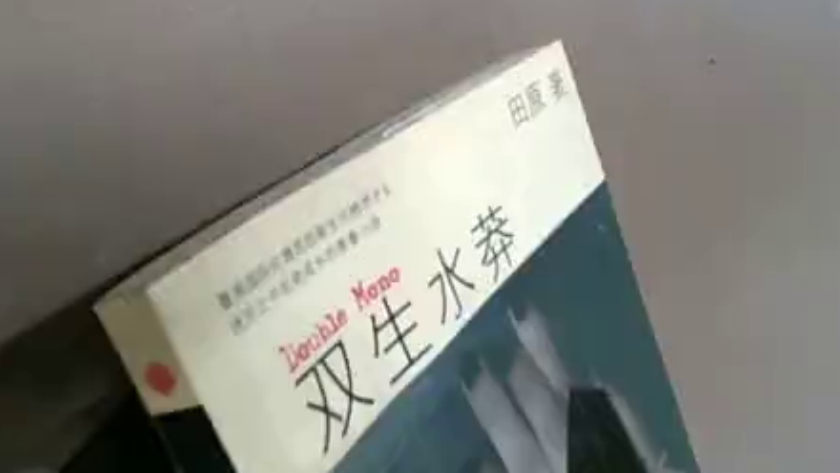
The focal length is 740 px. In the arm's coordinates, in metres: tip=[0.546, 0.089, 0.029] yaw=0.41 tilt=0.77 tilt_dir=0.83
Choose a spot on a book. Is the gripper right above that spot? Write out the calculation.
Book: pixel (430, 327)
Where the gripper would land: (374, 403)
Offset right in the picture ≈ 0.017 m
Offset up in the picture ≈ 0.016 m
Picture right, in the arm's axes = (cos(yaw), sin(yaw)) = (cos(0.41), sin(0.41)) = (0.917, 0.399)
Picture up, in the arm's axes = (-sin(yaw), cos(yaw)) = (-0.399, 0.917)
Move = offset right × picture right + offset up × picture up = 0.017 × (0.917, 0.399) + 0.016 × (-0.399, 0.917) = (0.009, 0.021) m
New position = tip + move = (0.546, 0.089) + (0.009, 0.021) = (0.555, 0.110) m
Distance to move = √(0.009² + 0.021²) = 0.023 m
Lined up (within 0.02 m)? 0.023 ≥ 0.02, so no
